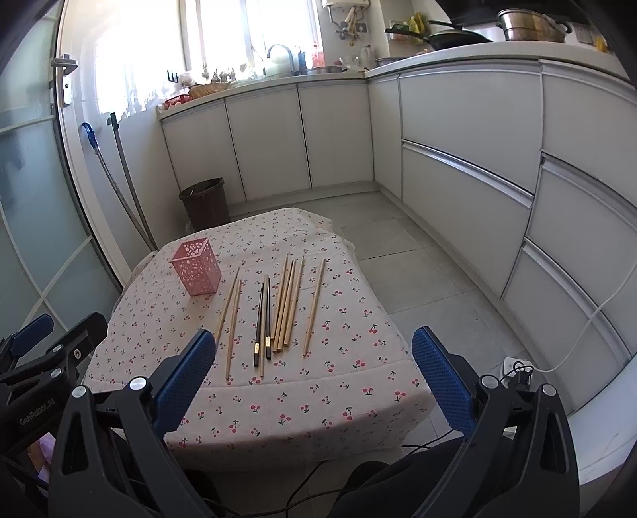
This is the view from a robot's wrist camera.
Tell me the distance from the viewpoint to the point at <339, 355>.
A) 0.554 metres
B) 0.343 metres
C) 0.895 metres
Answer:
B)
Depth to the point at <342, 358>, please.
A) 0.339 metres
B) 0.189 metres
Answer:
A)
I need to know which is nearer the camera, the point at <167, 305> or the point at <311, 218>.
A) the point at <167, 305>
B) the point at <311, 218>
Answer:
A)
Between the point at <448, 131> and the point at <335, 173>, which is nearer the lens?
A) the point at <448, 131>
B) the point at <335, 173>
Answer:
A)
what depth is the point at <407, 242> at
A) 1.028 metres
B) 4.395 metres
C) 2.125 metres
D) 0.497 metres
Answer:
A)
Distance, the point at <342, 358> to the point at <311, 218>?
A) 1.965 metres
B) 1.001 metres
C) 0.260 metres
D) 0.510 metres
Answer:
D)
